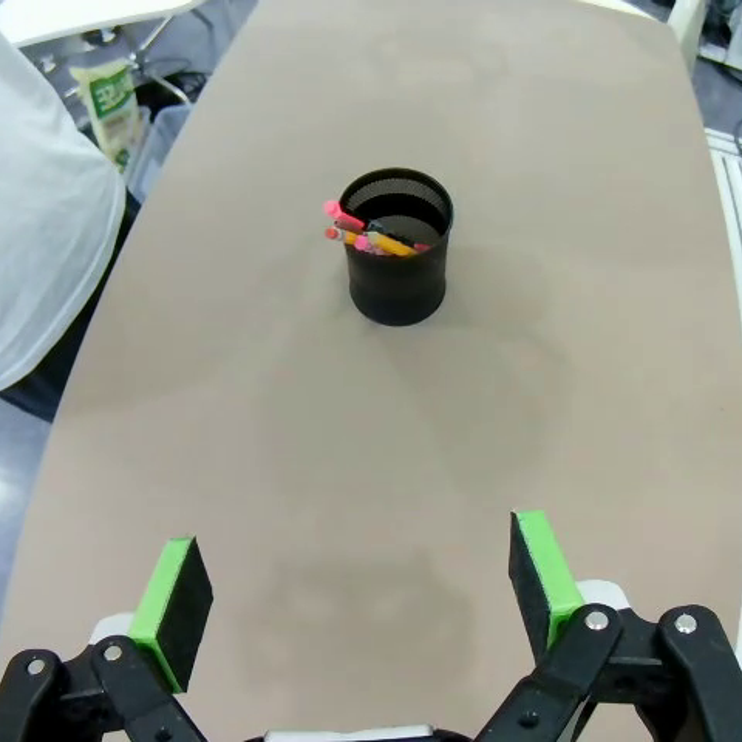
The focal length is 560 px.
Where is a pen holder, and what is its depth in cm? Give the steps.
Pixel: (396, 289)
Opposite edges: (396, 169), (396, 325)
Span in the image = 325 - 169 = 156 px
Physical span ≈ 12.5 cm
Depth = focal length × physical span / span in the image = 560 × 12.5 / 156 = 44.9 cm
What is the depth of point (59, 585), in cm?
40.7
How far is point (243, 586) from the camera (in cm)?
39.6
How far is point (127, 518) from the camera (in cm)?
42.4
